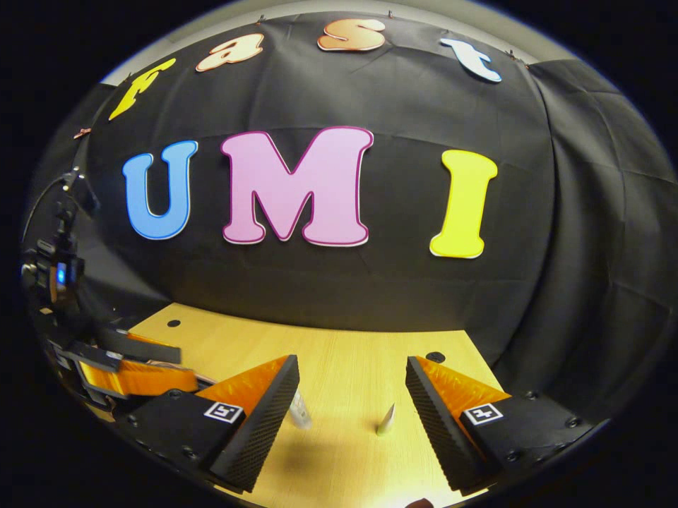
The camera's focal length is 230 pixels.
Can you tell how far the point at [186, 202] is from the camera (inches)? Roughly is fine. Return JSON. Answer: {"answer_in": 20}
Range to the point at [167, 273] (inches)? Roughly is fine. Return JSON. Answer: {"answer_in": 24}
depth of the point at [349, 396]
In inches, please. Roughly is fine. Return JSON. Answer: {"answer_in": 16}
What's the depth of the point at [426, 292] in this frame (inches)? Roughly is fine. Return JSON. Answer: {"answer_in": 22}
